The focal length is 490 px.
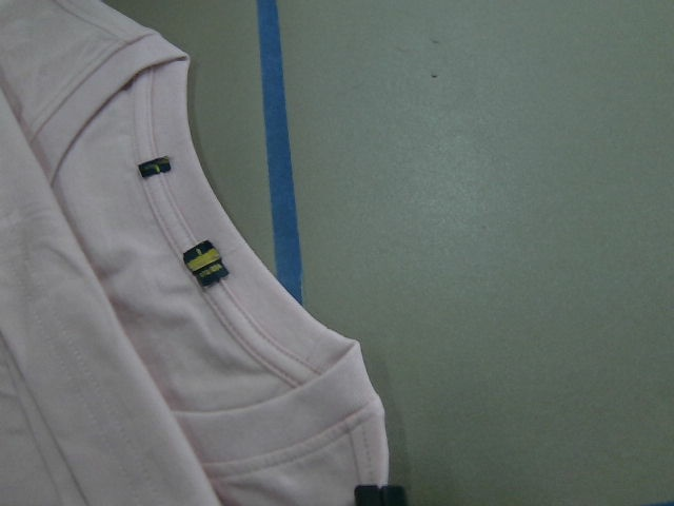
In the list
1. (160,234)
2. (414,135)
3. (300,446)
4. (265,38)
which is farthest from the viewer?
(265,38)

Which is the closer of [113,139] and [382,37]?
[113,139]

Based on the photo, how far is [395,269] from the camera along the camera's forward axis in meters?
0.189

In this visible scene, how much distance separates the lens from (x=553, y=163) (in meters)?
0.208

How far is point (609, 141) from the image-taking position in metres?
0.212

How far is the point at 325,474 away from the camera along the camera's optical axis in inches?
6.28

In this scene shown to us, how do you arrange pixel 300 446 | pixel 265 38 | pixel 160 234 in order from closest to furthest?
pixel 300 446, pixel 160 234, pixel 265 38

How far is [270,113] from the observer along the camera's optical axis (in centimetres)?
21.8

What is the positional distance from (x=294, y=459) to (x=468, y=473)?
0.189 ft

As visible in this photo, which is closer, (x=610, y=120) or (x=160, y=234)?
(x=160, y=234)

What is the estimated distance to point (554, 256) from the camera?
0.191 meters

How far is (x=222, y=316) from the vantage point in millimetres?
180

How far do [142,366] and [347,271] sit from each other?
81 mm

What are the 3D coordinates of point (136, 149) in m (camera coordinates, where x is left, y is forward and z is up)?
(0.087, 0.209, 0.044)

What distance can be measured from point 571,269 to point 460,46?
0.118 m

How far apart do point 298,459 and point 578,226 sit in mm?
140

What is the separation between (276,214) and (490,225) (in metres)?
0.087

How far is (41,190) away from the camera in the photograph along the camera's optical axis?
0.642 feet

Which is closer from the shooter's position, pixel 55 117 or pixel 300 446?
pixel 300 446

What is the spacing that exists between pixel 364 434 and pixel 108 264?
11.6 cm

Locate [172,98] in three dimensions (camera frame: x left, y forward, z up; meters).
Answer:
(0.075, 0.219, 0.069)

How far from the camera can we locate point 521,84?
0.737 ft

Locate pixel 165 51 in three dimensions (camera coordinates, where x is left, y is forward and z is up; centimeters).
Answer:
(8.1, 22.8, 9.4)
